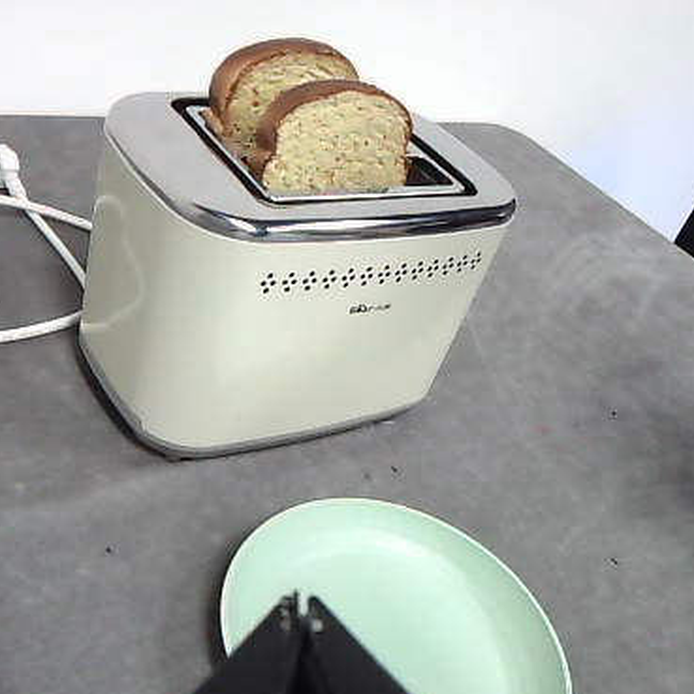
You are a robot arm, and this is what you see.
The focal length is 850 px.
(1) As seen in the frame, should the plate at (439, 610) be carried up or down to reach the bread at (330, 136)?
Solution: up
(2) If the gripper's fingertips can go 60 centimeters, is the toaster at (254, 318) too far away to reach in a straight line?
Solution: no
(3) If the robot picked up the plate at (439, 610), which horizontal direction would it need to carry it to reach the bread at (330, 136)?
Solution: left
